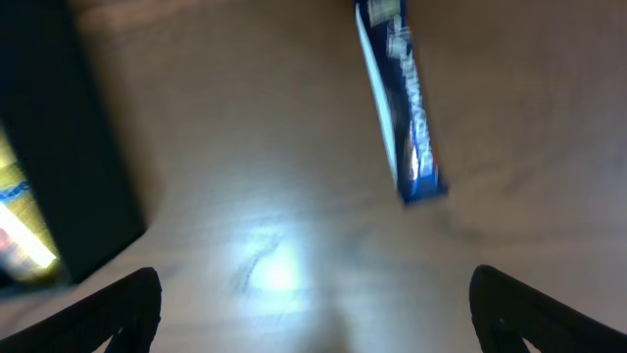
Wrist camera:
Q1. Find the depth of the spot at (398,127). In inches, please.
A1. 8.2 in

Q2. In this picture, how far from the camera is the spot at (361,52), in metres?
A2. 0.217 m

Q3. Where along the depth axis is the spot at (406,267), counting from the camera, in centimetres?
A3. 25.4 cm

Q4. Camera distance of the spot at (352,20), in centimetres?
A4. 21.2 cm

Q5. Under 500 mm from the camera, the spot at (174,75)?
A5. yes

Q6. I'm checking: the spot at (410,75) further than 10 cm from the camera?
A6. yes

